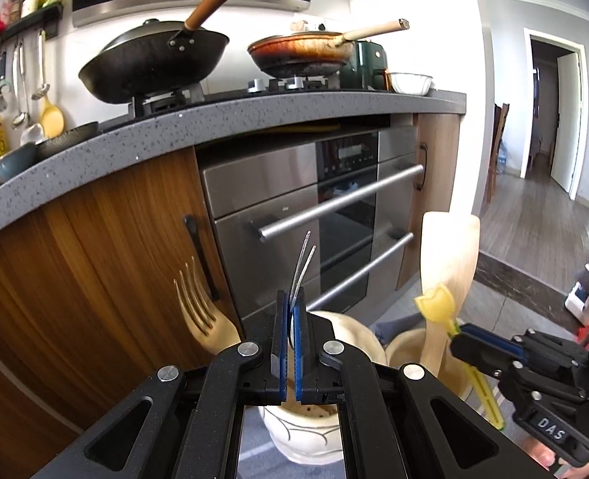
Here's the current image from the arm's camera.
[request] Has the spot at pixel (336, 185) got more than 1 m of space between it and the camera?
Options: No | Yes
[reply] No
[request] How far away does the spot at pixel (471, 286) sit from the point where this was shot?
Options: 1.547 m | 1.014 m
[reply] 1.014 m
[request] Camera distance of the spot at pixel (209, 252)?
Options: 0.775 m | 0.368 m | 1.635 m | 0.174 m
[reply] 0.368 m
